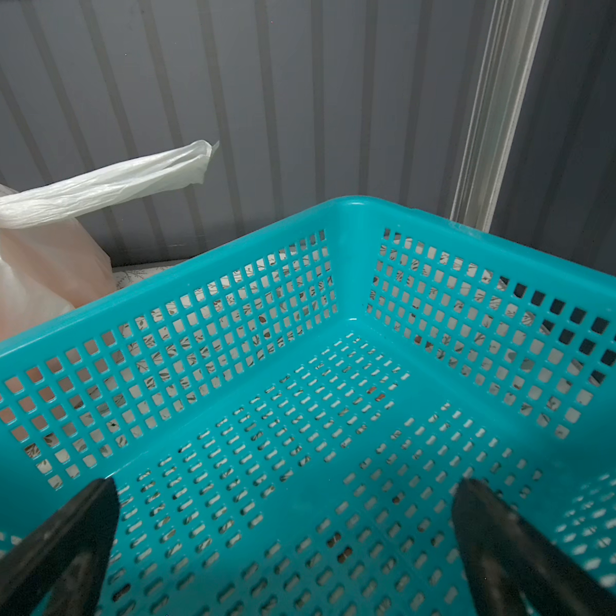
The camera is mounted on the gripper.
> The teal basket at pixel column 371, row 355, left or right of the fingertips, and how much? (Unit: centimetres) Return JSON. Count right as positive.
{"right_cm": 6.6}
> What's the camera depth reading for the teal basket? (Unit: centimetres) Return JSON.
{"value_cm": 28.9}
